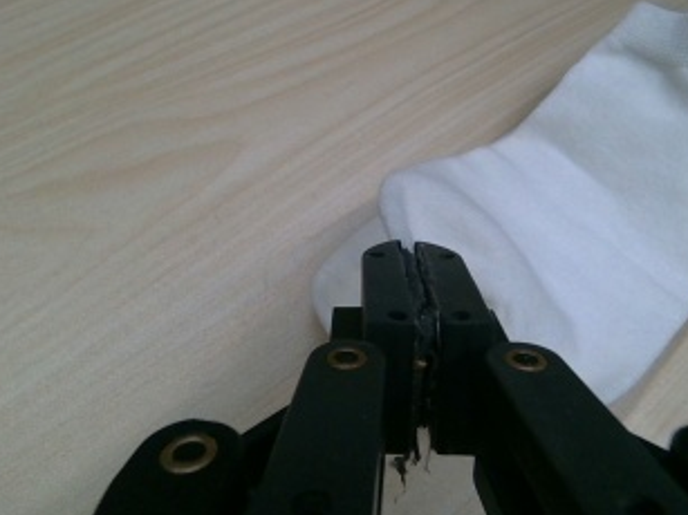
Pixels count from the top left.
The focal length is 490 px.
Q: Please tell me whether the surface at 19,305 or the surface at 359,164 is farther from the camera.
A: The surface at 359,164.
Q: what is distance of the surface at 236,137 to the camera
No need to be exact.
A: About 17 centimetres.
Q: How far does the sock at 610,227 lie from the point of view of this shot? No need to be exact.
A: About 16 centimetres.
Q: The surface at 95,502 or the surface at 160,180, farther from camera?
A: The surface at 160,180.
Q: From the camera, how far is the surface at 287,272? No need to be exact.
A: About 15 centimetres.
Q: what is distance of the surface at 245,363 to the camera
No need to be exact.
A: About 14 centimetres.
